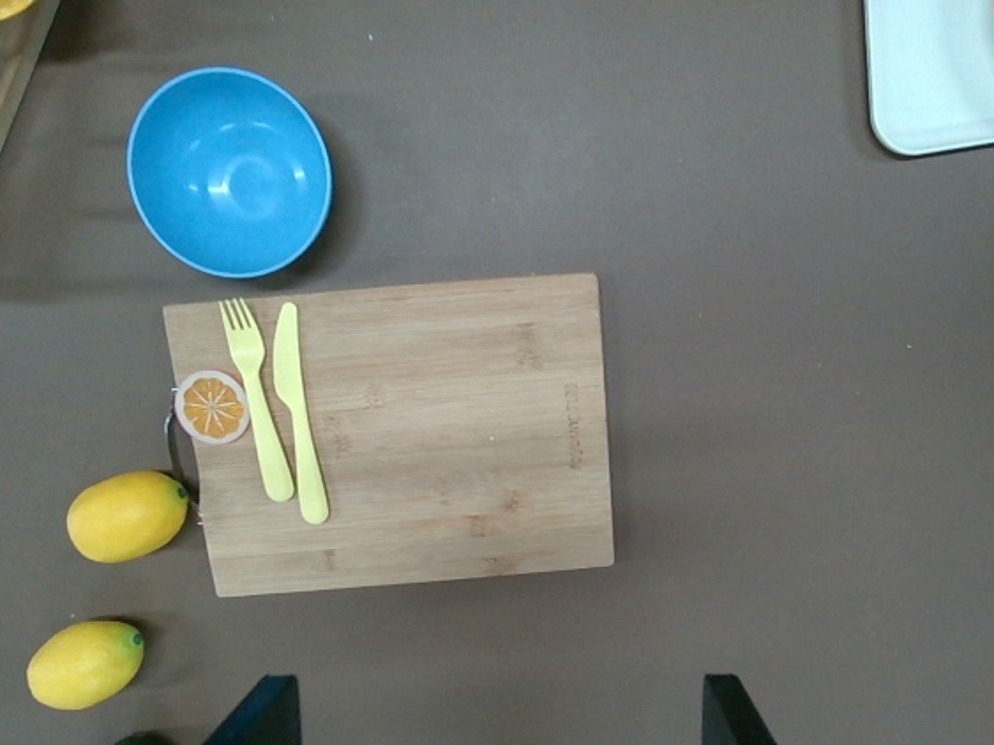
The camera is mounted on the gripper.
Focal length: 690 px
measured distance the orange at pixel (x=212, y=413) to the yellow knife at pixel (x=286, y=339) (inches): 3.3
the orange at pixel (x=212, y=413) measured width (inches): 2.2
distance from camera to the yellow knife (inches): 20.3
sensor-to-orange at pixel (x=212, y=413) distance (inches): 20.6
